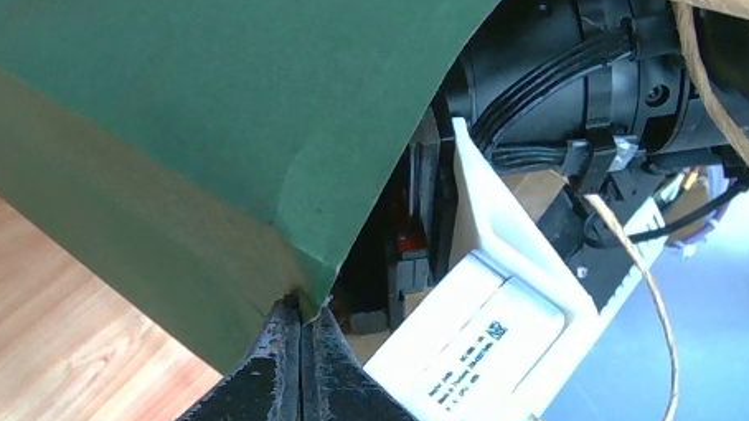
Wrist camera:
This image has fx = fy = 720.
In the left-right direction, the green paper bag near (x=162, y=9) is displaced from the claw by 2.9 cm to the left.
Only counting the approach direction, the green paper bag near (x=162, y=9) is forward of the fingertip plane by 4.6 cm.
